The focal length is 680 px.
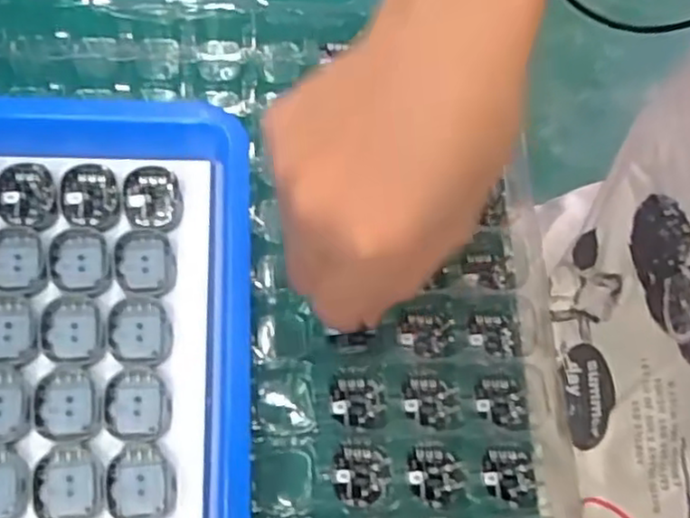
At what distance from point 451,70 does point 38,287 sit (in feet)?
0.59

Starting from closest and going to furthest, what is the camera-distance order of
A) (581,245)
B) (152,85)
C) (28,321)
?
(28,321) → (152,85) → (581,245)

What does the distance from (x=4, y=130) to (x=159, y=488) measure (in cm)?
16.4

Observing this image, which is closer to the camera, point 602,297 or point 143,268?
point 143,268

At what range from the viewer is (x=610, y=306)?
1.208 ft

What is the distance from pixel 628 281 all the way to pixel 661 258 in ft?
0.08

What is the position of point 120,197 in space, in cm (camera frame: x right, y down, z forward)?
(-9.6, -2.6, 28.1)

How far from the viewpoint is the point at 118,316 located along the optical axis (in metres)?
0.26

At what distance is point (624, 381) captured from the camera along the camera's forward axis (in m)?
0.36

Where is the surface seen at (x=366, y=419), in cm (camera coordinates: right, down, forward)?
(0.8, 7.0, 29.6)

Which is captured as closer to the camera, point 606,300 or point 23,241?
point 23,241

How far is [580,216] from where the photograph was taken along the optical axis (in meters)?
0.44

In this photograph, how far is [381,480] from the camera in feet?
0.94

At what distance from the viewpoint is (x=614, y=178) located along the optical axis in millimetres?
352

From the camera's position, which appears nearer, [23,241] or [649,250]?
[23,241]

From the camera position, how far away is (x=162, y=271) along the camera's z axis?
0.900 ft

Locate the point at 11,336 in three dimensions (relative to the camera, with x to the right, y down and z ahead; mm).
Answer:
(-131, 30, 255)

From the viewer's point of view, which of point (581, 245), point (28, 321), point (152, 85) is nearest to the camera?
point (28, 321)

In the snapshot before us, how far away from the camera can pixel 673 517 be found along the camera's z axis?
0.32 m

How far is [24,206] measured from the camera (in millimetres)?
273

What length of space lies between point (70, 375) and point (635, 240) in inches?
10.83

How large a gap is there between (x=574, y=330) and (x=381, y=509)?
162mm

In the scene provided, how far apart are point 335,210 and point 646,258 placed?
209 millimetres
